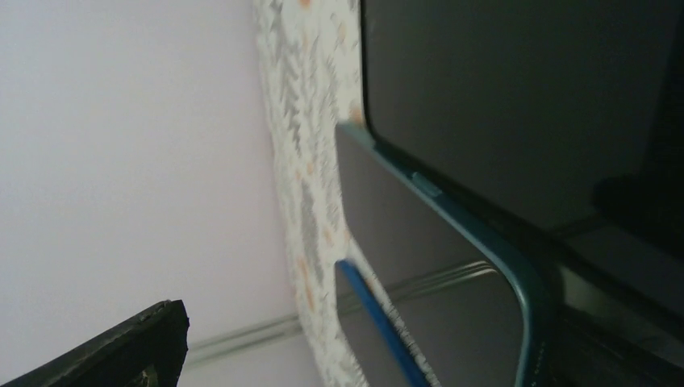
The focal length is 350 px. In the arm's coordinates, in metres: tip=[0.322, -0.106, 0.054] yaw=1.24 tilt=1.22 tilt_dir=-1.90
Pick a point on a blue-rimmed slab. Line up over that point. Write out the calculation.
Blue-rimmed slab: pixel (419, 242)
Where the gripper would land: (468, 285)
Offset right in the image ≈ -0.031 m
Offset up in the image ≈ -0.003 m
Image right, in the arm's axes = (cos(yaw), sin(yaw)) = (cos(1.24), sin(1.24)) = (0.325, 0.946)
Image up, in the arm's axes = (-sin(yaw), cos(yaw)) = (-0.946, 0.325)
Move = offset right × image right + offset up × image up = -0.031 × (0.325, 0.946) + (-0.003) × (-0.946, 0.325) = (-0.007, -0.030) m
New position = tip + move = (0.322, -0.106) + (-0.007, -0.030) = (0.315, -0.136) m
Distance to move = √((-0.007)² + (-0.030)²) = 0.031 m
Lined up to begin with (within 0.02 m)? 0.031 ≥ 0.02, so no
